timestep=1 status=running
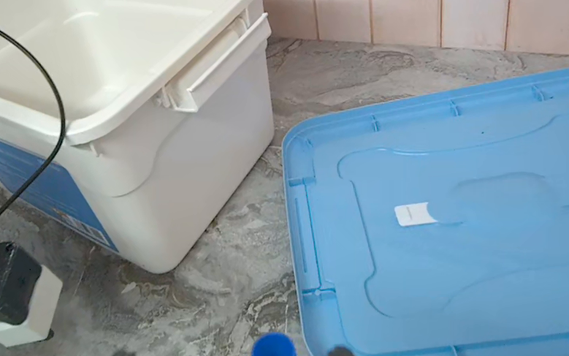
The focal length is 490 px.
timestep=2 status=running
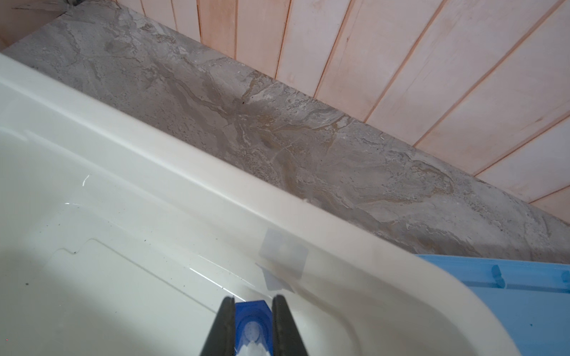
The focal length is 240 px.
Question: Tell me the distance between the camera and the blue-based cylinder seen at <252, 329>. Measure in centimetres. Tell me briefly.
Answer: Its depth is about 7.4cm.

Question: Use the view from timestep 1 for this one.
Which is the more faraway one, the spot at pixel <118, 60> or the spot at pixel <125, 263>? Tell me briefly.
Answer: I'd go with the spot at pixel <118, 60>.

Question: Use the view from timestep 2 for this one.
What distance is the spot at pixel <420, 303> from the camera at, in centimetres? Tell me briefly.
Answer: 8.6cm.

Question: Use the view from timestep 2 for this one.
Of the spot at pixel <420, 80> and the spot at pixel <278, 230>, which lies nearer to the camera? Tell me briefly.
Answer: That would be the spot at pixel <278, 230>.

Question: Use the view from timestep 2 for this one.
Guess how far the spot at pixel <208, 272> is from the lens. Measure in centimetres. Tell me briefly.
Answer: Roughly 22.5cm from the viewpoint.

